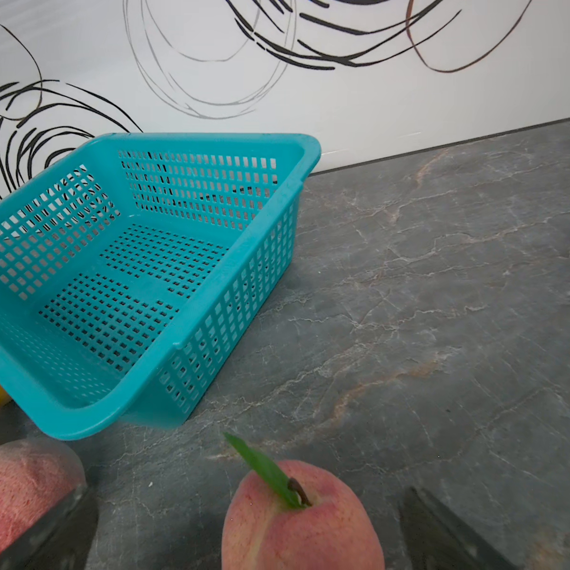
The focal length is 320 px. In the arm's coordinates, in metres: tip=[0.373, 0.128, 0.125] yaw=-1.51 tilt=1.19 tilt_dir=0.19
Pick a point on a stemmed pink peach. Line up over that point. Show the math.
Stemmed pink peach: at (301, 518)
Where the gripper would land: (295, 501)
Gap right in the picture ≈ 0.003 m
Gap up in the picture ≈ -0.006 m
Picture right, in the arm's axes = (cos(yaw), sin(yaw)) = (cos(-1.51), sin(-1.51)) = (0.061, -0.998)
Picture up, in the arm's axes = (-sin(yaw), cos(yaw)) = (0.998, 0.061)
Move = gap right · picture right + gap up · picture up = 0.003 · (0.061, -0.998) + (-0.006) · (0.998, 0.061) = (-0.006, -0.003) m
New position = tip + move = (0.373, 0.128) + (-0.006, -0.003) = (0.367, 0.125) m
Distance to move = √((-0.006)² + (-0.003)²) = 0.007 m
Lined up to begin with (within 0.02 m)? 0.007 < 0.02, so yes
